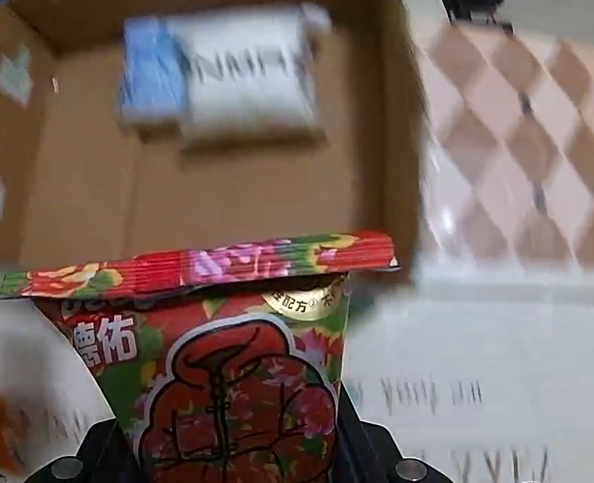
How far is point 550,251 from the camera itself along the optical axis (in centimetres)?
30.0

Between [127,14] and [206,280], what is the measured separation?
352mm

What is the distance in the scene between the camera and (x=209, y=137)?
31.5 cm

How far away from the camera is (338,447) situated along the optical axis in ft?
0.284

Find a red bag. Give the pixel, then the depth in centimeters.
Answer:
[233, 417], 8.0 centimeters

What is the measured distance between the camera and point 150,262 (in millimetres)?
79

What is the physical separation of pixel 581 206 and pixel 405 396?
214 millimetres

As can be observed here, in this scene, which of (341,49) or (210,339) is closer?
(210,339)

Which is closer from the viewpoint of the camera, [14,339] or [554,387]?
[554,387]

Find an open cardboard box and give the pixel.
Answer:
[393, 97]

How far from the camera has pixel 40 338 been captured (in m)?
0.330

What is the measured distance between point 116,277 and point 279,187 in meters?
0.251

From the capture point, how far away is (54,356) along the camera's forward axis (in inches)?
12.83

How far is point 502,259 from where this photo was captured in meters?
0.304

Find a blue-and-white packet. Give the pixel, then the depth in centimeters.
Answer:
[220, 76], 28.1 centimeters

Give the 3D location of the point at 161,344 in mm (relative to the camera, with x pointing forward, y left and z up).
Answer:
(76, 25, -19)

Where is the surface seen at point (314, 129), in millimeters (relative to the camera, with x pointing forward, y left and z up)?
(324, -14, 86)

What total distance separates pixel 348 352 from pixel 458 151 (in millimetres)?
178

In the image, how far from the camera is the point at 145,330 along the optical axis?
0.249ft

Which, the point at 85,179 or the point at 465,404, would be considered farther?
the point at 85,179
